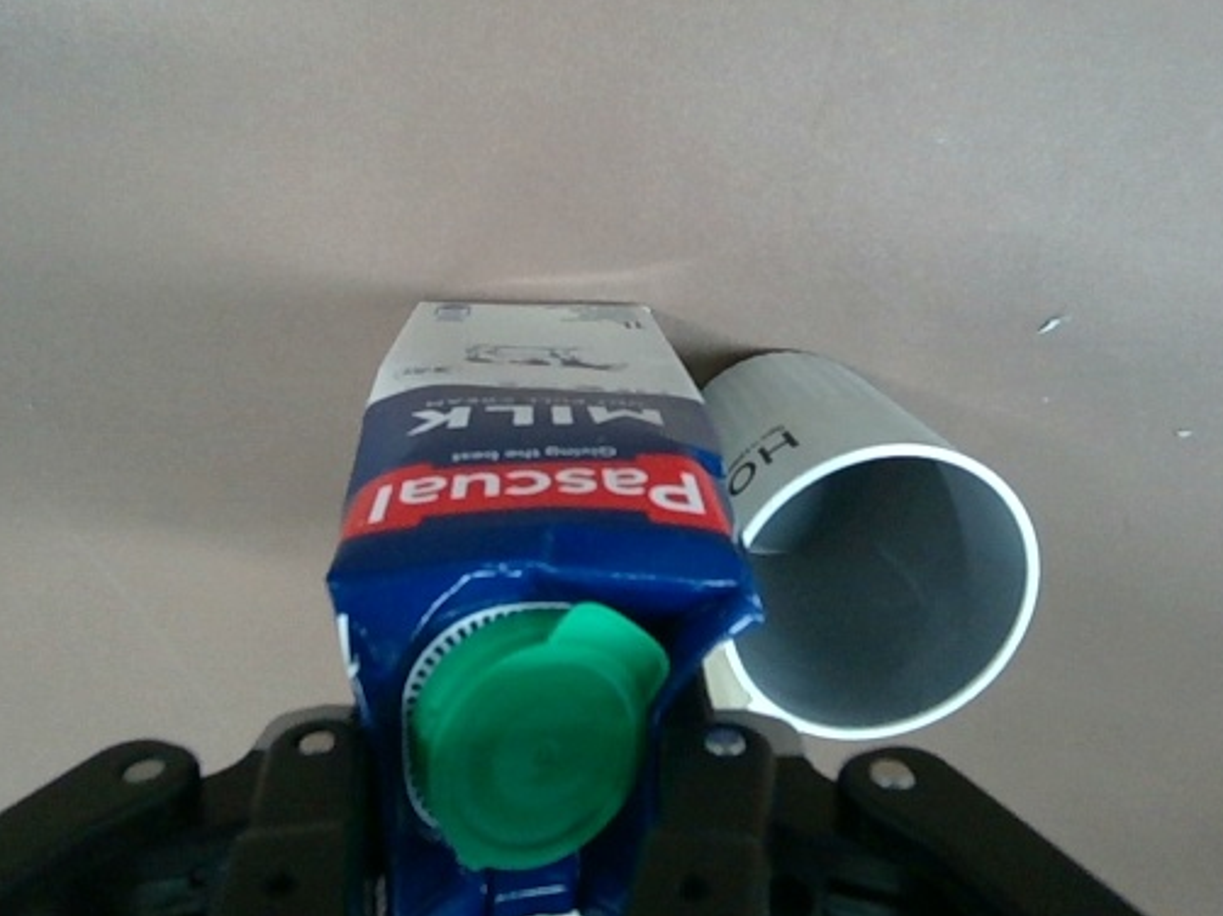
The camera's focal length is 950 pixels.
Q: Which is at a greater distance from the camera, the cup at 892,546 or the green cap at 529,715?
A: the cup
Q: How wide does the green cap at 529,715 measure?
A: 0.029 meters
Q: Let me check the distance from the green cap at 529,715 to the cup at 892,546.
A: 0.207 meters
